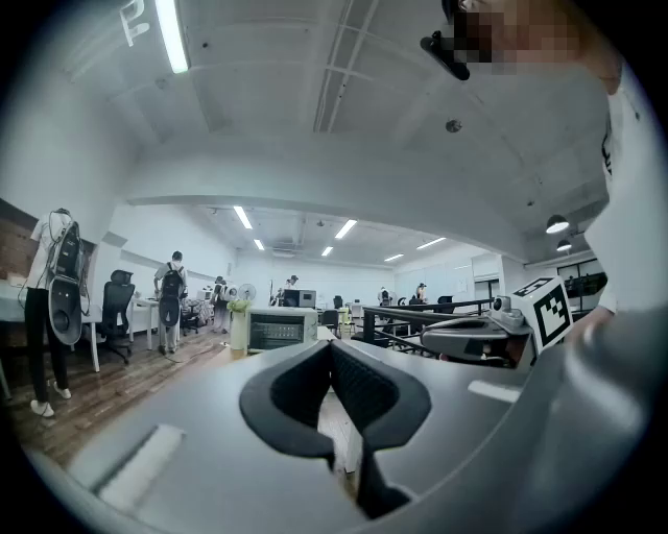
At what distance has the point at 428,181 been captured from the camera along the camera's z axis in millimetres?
2286

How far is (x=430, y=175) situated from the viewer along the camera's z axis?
230.9 centimetres

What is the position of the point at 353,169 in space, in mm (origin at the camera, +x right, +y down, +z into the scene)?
(311, -1316, 1962)

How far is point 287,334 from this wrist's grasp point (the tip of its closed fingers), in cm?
92.7

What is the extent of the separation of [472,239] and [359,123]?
2.962 meters

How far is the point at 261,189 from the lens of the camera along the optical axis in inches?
63.91

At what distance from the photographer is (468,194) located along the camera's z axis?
2586 millimetres

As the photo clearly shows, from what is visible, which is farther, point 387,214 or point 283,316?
point 387,214

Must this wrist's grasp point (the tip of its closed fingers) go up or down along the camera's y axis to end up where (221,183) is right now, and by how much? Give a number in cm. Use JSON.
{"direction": "up", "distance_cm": 101.8}

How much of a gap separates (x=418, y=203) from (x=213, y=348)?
14.333 ft

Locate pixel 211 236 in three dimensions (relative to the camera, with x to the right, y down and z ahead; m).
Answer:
(-3.624, -0.860, 4.058)

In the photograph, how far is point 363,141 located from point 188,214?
4035 mm

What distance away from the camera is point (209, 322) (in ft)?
12.410

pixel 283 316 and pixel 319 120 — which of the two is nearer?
pixel 283 316

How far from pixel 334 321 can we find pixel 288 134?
346.2 centimetres

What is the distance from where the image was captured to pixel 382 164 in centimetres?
208.3

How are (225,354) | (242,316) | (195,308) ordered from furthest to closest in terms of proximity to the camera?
(195,308)
(242,316)
(225,354)

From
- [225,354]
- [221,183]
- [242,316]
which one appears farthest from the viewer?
[221,183]

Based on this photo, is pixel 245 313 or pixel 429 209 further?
pixel 429 209

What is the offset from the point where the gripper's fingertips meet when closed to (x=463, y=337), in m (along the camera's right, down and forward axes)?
(0.143, 0.030, 0.027)

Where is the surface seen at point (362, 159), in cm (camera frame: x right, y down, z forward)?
(46.5, -154.4, 201.5)

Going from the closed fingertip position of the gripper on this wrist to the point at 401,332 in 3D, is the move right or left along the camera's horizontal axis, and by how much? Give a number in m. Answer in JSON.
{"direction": "right", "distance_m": 1.222}

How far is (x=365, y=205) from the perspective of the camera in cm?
193.0

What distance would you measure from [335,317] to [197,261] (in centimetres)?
393.1

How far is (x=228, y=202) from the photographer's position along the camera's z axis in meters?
1.646

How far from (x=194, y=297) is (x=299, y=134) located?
4.600 meters

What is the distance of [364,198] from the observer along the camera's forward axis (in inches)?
76.45
